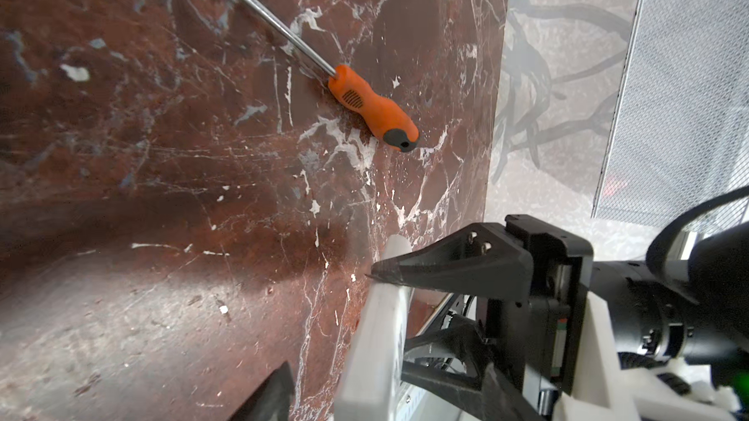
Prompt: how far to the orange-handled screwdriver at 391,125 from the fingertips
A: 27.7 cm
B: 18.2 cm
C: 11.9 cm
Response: B: 18.2 cm

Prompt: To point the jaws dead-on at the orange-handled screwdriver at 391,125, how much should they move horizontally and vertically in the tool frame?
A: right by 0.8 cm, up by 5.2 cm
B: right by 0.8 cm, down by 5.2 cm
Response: A: right by 0.8 cm, up by 5.2 cm

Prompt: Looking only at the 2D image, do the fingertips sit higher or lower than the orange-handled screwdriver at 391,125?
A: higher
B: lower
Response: B: lower

